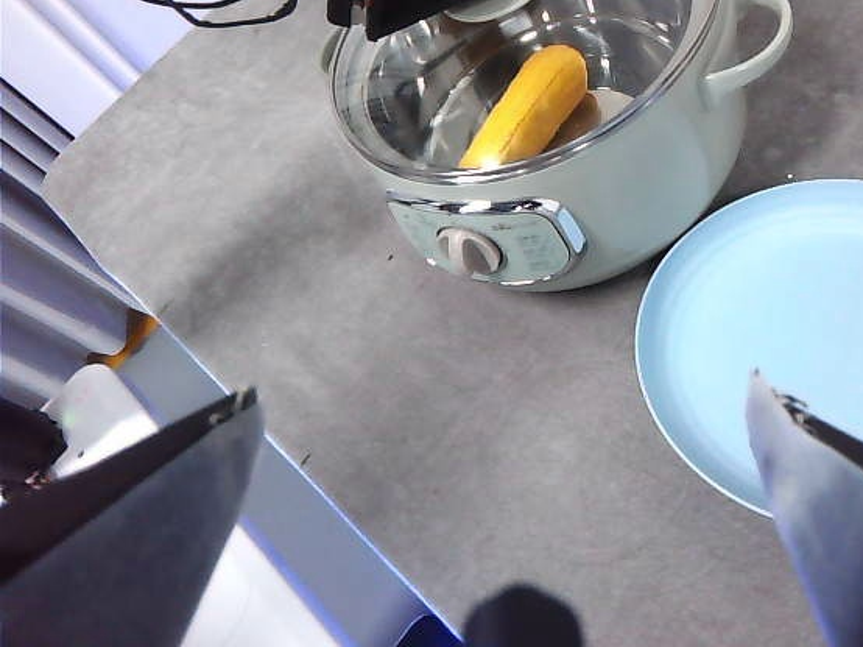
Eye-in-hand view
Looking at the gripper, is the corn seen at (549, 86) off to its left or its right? right
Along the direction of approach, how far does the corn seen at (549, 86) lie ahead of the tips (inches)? about 13.8 inches
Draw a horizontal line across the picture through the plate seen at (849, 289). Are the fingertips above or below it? below
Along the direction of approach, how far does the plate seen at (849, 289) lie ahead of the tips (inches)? about 9.9 inches
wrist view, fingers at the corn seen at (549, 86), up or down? up
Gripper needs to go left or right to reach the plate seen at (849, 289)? right
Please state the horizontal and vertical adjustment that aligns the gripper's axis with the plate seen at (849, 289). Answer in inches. right by 7.6 inches, then down by 3.2 inches
